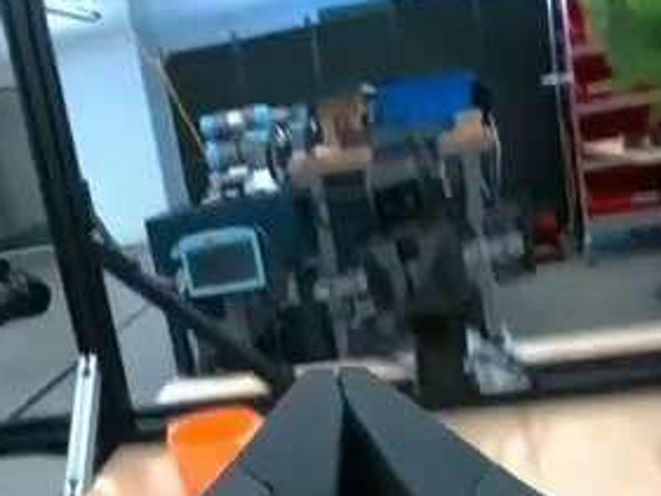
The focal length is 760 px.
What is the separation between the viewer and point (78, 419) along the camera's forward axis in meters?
0.74

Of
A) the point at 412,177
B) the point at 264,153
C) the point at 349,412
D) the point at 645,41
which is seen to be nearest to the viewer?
the point at 349,412

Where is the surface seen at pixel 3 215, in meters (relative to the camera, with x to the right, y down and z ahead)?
(-2.145, -0.216, 4.818)

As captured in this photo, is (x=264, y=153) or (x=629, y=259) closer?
(x=264, y=153)

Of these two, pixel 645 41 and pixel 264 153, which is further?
pixel 264 153

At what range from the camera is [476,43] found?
4011 mm

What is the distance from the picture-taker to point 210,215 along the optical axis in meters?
2.70

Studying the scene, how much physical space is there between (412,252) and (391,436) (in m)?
0.51

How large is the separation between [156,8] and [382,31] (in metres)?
1.64

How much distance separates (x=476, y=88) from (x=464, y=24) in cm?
118.8

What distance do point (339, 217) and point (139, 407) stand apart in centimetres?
200.3

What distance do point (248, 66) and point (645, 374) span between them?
3.65 meters

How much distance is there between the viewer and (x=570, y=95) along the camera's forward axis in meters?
3.83

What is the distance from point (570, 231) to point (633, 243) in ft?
1.28

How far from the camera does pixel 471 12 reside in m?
4.01

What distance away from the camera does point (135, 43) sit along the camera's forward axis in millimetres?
4816

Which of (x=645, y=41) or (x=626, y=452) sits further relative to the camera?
(x=626, y=452)

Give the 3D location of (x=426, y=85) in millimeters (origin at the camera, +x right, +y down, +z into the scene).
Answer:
(347, -598, 2887)

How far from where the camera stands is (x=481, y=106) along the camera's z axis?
2.92 m

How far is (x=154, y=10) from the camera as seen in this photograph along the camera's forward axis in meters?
4.87

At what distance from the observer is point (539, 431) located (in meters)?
0.69

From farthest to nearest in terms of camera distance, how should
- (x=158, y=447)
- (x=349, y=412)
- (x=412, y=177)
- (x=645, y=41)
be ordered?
1. (x=158, y=447)
2. (x=412, y=177)
3. (x=645, y=41)
4. (x=349, y=412)

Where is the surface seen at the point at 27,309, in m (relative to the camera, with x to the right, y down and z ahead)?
(-0.400, 0.081, 0.968)
